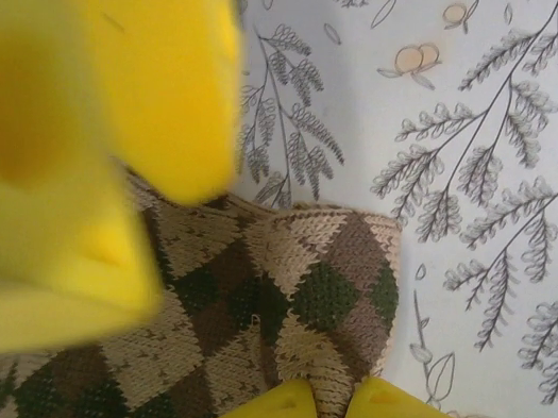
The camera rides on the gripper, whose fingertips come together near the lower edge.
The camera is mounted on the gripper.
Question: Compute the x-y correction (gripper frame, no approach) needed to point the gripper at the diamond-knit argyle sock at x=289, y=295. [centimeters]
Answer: Left 0.9 cm / up 2.5 cm

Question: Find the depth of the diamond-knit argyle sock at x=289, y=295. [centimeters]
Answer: 8.9 cm

